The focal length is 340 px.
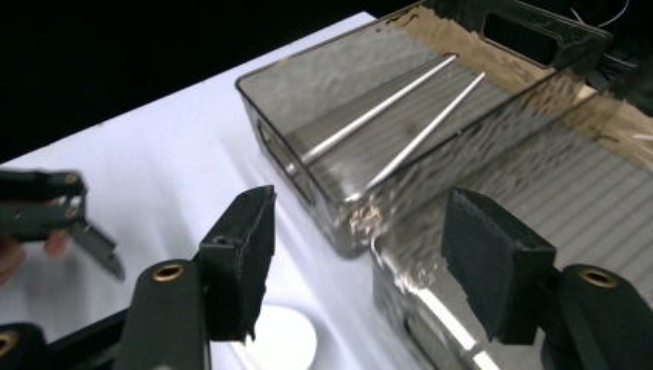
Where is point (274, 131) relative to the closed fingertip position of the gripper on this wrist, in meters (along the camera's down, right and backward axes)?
(-0.043, -0.044, -0.119)

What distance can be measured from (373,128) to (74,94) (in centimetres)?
37.8

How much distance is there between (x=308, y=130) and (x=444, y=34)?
19.2 cm

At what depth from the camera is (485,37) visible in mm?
348

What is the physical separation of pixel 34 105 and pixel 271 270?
0.39m

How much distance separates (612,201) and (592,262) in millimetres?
60

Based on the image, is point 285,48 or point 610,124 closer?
point 610,124

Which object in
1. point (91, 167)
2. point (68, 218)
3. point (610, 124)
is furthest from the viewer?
point (91, 167)

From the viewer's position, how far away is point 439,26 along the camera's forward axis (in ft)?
1.20

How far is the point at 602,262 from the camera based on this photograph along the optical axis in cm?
22.4

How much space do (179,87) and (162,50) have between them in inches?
2.00

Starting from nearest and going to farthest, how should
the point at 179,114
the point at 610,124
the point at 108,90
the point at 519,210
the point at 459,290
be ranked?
the point at 459,290
the point at 519,210
the point at 610,124
the point at 179,114
the point at 108,90

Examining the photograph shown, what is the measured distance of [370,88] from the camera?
0.36 metres

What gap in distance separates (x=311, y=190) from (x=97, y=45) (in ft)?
1.21

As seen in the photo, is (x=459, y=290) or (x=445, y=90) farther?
(x=445, y=90)

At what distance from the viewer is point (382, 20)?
320 millimetres

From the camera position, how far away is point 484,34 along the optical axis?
0.35 m

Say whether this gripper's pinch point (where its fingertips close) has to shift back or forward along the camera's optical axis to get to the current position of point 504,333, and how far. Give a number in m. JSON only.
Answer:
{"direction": "back", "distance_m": 0.039}

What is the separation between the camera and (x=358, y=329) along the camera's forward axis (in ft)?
0.71

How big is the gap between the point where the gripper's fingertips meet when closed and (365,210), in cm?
9.2

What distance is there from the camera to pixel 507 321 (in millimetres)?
72

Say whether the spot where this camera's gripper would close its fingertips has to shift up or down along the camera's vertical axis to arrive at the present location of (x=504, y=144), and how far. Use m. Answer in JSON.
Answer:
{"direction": "up", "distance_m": 0.039}

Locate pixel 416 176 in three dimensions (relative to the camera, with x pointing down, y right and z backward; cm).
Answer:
(-0.5, 5.6, -20.9)

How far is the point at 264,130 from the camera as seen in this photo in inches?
10.41

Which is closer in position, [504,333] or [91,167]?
[504,333]

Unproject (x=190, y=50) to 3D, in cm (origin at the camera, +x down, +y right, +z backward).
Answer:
(-18.0, -18.2, -44.6)

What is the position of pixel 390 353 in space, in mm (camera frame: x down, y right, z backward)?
(104, 40, -206)
